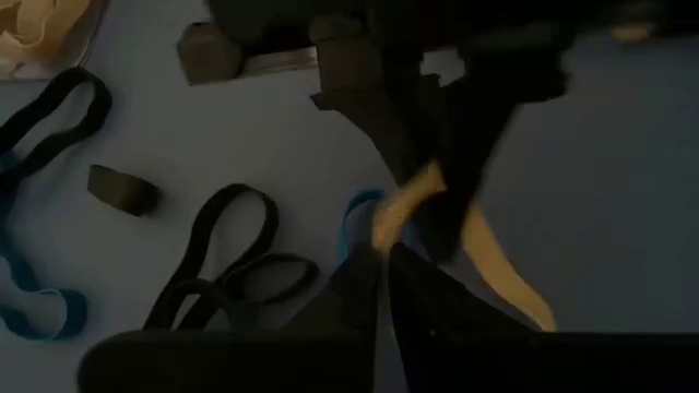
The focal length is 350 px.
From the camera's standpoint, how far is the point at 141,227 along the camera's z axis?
0.254 meters

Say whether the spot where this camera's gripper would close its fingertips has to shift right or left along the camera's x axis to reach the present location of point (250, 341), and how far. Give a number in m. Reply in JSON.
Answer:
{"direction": "left", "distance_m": 0.020}

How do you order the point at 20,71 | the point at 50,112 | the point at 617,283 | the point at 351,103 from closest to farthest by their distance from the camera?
1. the point at 351,103
2. the point at 617,283
3. the point at 50,112
4. the point at 20,71

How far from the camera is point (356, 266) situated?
0.087 metres

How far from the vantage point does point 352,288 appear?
74mm

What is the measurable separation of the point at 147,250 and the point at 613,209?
287 mm

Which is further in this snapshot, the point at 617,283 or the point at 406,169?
the point at 617,283

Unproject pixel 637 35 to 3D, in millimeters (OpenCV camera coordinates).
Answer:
(161, -93, 197)

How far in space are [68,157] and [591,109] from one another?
0.385 metres

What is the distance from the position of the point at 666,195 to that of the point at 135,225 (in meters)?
0.325

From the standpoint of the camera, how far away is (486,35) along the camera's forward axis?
0.095 m

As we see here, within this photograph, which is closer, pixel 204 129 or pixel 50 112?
pixel 204 129

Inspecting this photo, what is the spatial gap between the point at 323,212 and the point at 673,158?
0.188 meters

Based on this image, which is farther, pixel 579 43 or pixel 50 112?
pixel 50 112

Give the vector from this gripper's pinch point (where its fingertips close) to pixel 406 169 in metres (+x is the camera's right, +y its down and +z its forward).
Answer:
(0.009, -0.029, 0.012)

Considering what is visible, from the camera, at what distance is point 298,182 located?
0.753 feet

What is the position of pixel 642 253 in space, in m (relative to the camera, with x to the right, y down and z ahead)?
(0.142, 0.026, 0.170)

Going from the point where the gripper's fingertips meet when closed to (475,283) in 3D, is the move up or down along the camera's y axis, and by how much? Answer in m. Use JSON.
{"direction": "down", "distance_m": 0.025}

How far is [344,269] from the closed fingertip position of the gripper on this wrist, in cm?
2.7

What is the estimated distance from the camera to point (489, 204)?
0.195 metres

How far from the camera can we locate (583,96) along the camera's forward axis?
0.646 ft

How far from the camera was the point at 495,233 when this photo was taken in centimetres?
19.1

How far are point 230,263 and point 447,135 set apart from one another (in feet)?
0.556

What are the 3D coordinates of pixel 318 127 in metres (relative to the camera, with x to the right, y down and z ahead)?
(-0.023, -0.049, 0.237)

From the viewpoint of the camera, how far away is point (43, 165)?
0.956 ft

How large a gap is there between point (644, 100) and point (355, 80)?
0.581 ft

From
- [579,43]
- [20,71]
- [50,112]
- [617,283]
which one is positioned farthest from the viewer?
[20,71]
